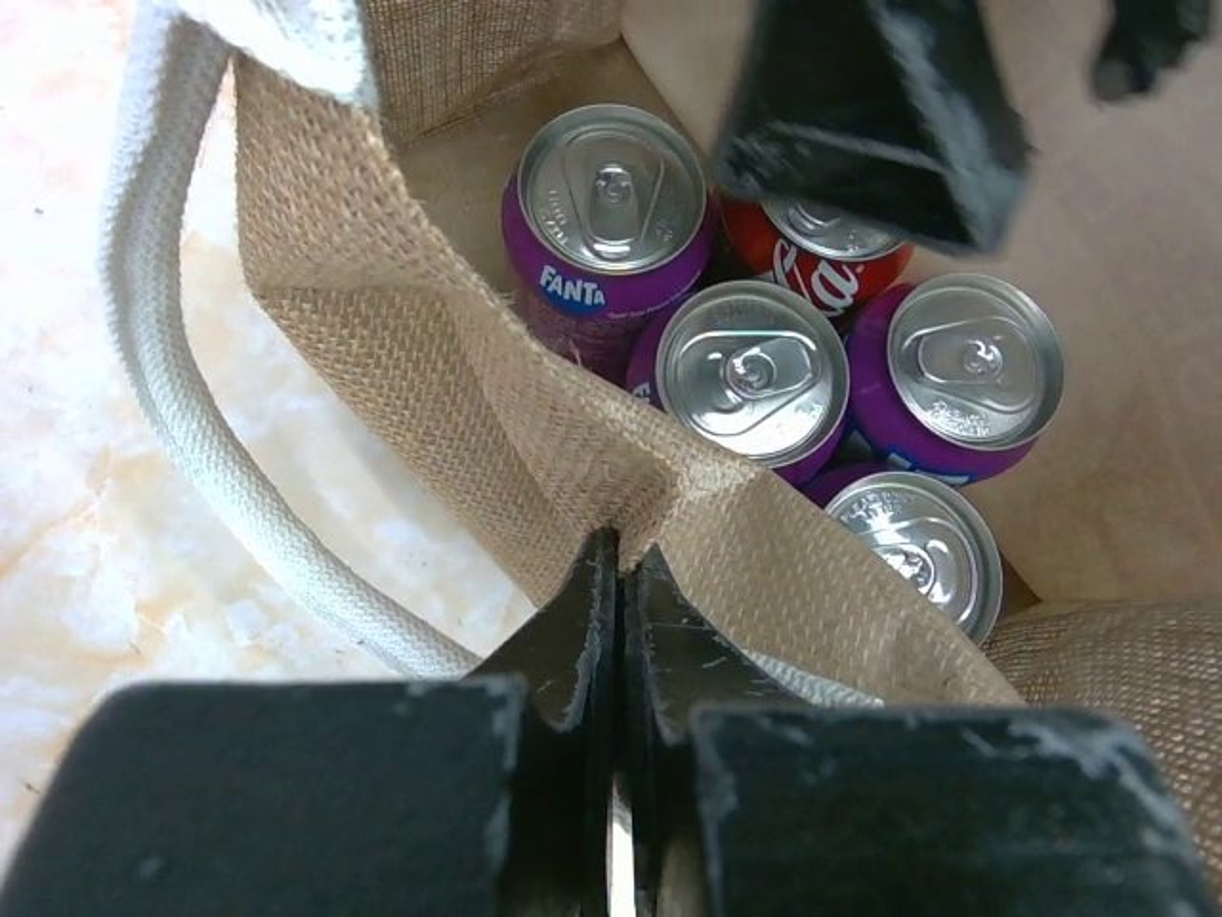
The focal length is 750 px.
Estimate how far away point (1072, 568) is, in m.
0.275
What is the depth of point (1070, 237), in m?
0.206
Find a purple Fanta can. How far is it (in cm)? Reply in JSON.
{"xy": [957, 362], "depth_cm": 21.1}
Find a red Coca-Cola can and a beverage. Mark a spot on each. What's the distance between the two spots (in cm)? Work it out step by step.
Red Coca-Cola can: pixel (808, 249), depth ~ 21.1 cm
Beverage: pixel (909, 516), depth ~ 19.8 cm
Difference in the image plane ~ 7.8 cm
Depth difference = 21.1 - 19.8 = 1.3 cm
Distance = sqrt(difference in the image plane**2 + depth difference**2) = sqrt(7.8**2 + 1.3**2) = 7.9 cm
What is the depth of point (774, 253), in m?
0.218
